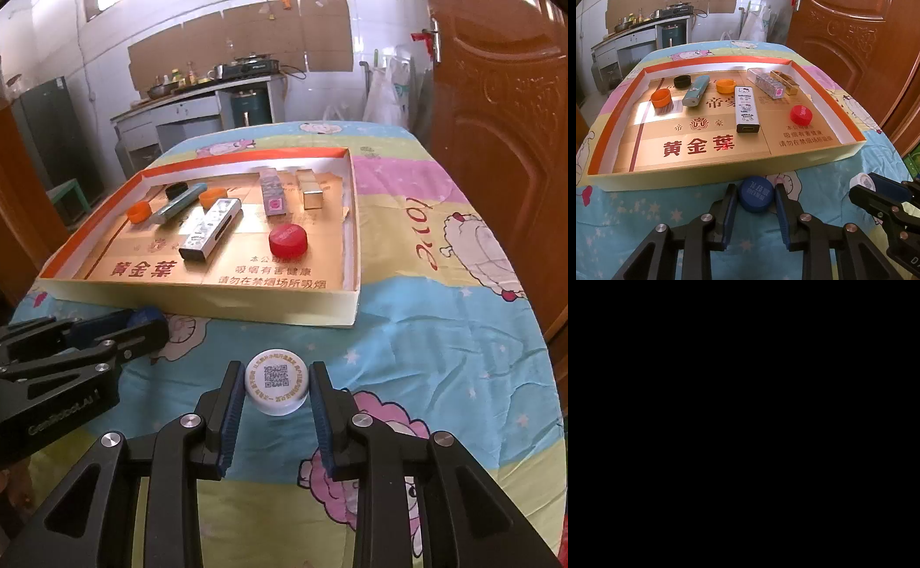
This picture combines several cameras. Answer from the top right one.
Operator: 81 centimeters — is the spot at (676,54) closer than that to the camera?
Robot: yep
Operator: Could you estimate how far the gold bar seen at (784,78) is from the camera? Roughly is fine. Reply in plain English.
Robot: Depth: 25 centimeters.
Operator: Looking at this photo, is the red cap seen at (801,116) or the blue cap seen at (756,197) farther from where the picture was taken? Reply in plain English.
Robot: That's the red cap.
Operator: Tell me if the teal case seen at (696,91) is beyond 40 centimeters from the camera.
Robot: nope
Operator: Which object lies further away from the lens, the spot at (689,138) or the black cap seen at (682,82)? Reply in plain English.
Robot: It would be the black cap seen at (682,82).
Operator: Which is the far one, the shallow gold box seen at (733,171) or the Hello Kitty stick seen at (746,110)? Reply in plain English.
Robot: It's the Hello Kitty stick.
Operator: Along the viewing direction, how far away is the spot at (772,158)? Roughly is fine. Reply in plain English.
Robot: 12 centimeters.
